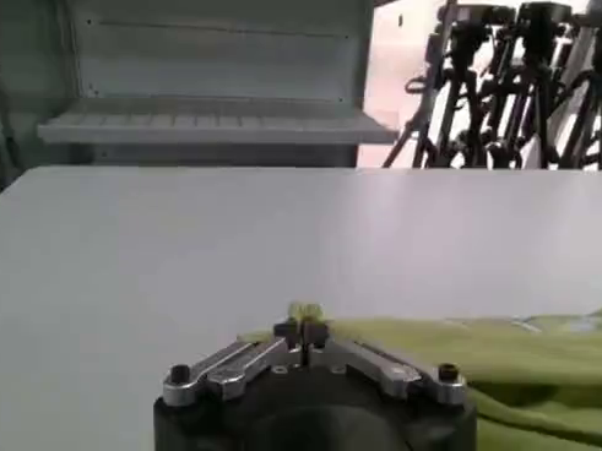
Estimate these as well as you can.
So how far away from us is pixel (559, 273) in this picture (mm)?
384mm.
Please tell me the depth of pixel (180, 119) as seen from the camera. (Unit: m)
About 1.063m.
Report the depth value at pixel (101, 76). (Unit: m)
Around 1.203m.
